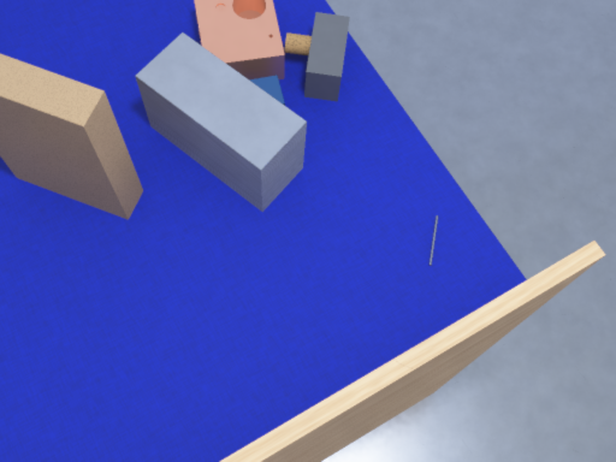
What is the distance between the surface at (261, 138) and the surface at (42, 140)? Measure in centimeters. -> 25.6
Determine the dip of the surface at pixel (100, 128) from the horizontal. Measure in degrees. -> 90
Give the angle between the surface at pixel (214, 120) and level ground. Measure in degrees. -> 0
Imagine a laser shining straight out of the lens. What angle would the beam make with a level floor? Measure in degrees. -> 68
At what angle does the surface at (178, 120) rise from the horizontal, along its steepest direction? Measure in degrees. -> 90
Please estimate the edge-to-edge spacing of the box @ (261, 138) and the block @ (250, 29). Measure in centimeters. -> 1.2
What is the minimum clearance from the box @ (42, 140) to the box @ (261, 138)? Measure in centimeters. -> 8.1
